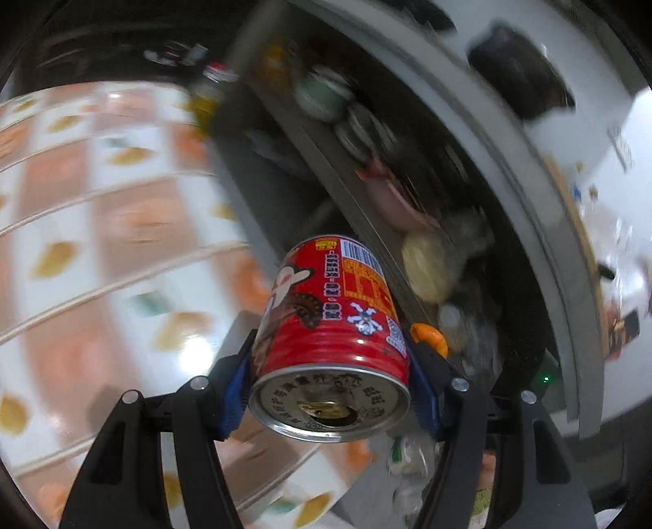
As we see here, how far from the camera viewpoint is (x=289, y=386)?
0.267 ft

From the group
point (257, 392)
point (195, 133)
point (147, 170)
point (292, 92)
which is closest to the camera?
point (257, 392)

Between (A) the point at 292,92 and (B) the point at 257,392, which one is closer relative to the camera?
(B) the point at 257,392

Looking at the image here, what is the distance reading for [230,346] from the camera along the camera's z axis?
0.187m

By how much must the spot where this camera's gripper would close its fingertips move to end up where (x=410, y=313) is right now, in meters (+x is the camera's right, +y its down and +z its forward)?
(0.215, 0.066, 0.479)

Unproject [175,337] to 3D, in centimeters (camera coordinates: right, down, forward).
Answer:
(-11.5, 4.8, 16.2)

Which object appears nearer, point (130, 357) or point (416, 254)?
point (130, 357)

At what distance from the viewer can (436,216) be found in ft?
1.883

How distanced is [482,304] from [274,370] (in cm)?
72.2

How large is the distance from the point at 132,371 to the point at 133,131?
26.2cm

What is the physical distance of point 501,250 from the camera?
0.687 metres

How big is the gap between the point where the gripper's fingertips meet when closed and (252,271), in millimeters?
127

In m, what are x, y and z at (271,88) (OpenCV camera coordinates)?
(-0.175, -0.596, 0.628)

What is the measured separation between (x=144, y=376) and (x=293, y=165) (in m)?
1.040

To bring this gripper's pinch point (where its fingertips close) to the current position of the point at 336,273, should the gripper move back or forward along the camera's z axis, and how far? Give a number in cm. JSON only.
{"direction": "back", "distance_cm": 2.2}

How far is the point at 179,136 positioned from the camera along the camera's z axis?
0.232 metres

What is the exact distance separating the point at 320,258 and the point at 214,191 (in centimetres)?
18.6

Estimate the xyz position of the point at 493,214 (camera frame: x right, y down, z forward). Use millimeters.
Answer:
(539, -192, 662)

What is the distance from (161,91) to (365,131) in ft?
1.782

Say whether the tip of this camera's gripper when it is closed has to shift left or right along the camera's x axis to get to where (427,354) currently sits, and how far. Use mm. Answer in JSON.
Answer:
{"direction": "right", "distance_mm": 41}

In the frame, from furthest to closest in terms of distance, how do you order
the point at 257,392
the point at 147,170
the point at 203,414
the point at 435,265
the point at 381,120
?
the point at 381,120, the point at 435,265, the point at 147,170, the point at 257,392, the point at 203,414

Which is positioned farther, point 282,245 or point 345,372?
point 282,245

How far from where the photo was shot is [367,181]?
2.099 ft

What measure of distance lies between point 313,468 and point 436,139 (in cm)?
90.4

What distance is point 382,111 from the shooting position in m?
0.835

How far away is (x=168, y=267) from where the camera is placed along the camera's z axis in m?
0.180

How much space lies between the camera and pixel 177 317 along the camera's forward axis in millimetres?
169
